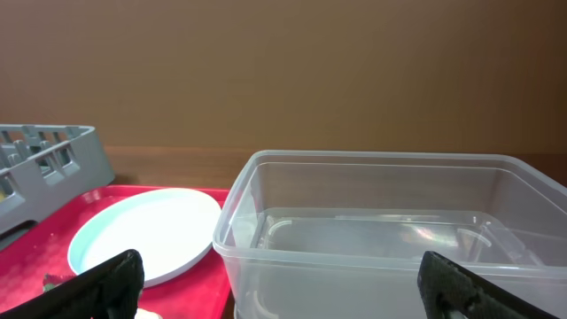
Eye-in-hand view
The horizontal offset in the image from the tool tip to the red tray at column 190, row 297 is 9.6 cm left.
The distance between the lens and the red tray at column 190, row 297 is 29.9 cm.
